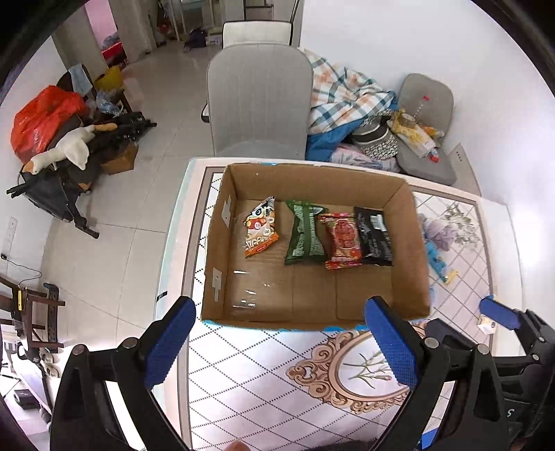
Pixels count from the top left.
Who's closer to the camera, the spot at pixel (393, 126) or the spot at pixel (165, 266)?
The spot at pixel (165, 266).
Give the depth of the spot at pixel (126, 302) relative to the camera.
38.8 inches.
How far into the scene is the spot at pixel (168, 177), counting from the camera?
50.2 inches.
Could you check if the spot at pixel (337, 272) is closer to the camera than 25 inches?
Yep.
